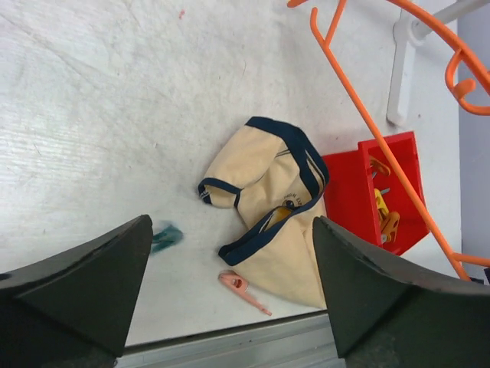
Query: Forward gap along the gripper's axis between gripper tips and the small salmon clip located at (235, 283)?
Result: 43 mm
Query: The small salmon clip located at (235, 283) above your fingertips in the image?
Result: no
